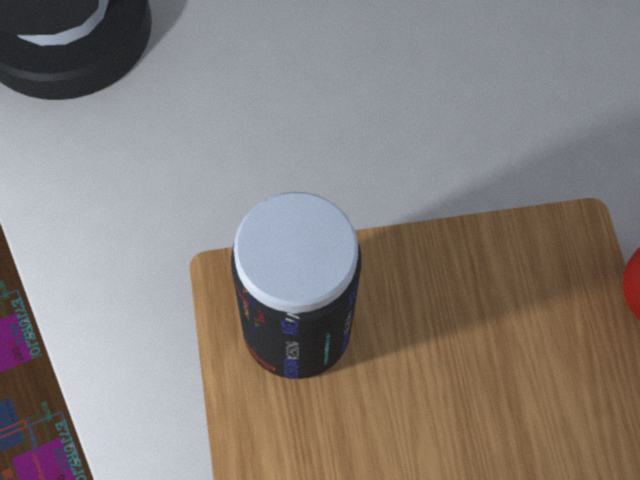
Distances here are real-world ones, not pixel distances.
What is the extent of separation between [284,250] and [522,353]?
225 mm

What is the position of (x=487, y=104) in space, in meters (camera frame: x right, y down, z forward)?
(0.133, -0.107, 0.753)

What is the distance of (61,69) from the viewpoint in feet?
2.351

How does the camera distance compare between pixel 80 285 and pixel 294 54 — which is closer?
pixel 80 285

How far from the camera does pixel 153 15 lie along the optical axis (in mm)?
780

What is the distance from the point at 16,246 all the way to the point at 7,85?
13.5 centimetres

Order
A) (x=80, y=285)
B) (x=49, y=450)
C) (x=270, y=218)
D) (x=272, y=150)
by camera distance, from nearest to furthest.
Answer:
(x=270, y=218) → (x=80, y=285) → (x=272, y=150) → (x=49, y=450)

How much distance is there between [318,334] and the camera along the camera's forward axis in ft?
1.868

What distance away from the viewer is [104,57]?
72.2 cm

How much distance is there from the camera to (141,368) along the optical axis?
2.173 ft

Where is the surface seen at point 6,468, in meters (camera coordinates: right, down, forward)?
(-0.416, 0.303, 1.259)

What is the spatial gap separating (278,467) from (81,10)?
0.342 m

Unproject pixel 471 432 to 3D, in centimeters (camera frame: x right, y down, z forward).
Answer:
(10.3, 13.1, 64.8)

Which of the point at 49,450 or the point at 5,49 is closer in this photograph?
the point at 5,49

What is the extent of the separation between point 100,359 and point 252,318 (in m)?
0.154

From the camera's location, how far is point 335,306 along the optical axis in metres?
0.542

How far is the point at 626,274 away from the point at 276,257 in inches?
10.59

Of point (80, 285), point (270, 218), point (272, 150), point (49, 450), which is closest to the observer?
point (270, 218)

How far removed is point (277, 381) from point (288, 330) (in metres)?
0.115

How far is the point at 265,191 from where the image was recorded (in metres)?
0.718

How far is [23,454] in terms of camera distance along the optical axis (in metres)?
1.266

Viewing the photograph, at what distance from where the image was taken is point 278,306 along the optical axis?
1.733 feet
